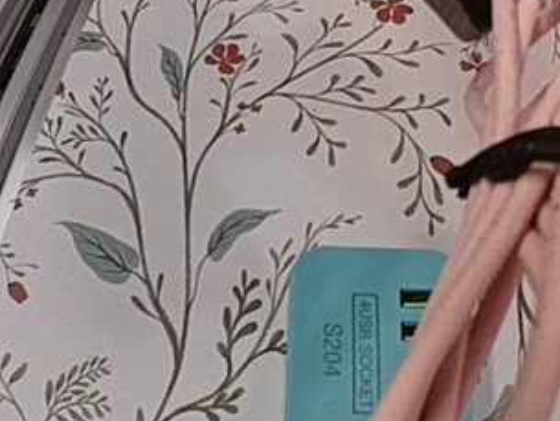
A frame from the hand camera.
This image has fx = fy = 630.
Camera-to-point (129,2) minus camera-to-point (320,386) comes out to four inches.
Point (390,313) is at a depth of six inches.
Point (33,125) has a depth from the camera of nine inches.
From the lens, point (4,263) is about eight inches away.
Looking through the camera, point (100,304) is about eight inches away.
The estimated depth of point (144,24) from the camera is ten inches.
